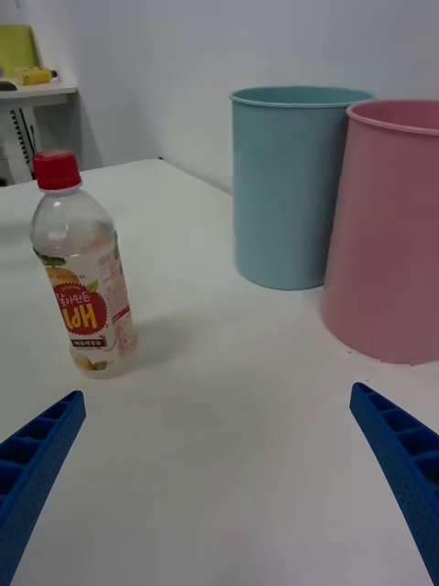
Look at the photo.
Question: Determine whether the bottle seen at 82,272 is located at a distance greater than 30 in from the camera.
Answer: Nope

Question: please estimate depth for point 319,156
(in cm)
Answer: Approximately 37.2 cm.

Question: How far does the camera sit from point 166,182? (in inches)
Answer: Point 166,182 sits about 32.7 in away.

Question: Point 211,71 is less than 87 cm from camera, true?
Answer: Yep

